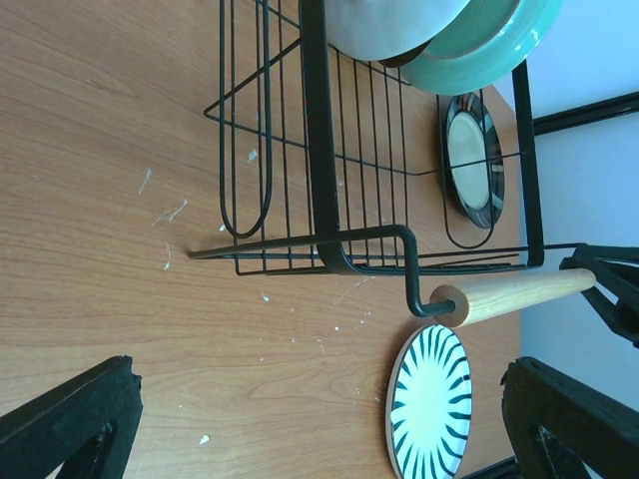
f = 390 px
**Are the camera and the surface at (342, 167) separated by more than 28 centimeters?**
Yes.

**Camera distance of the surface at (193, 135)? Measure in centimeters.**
29.6 centimeters.

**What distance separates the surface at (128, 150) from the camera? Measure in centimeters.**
26.0 centimeters.

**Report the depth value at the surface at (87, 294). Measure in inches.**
9.3 inches.

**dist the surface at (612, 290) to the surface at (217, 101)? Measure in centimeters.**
36.2 centimeters.

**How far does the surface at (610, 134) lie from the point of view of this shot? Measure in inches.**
31.3 inches.

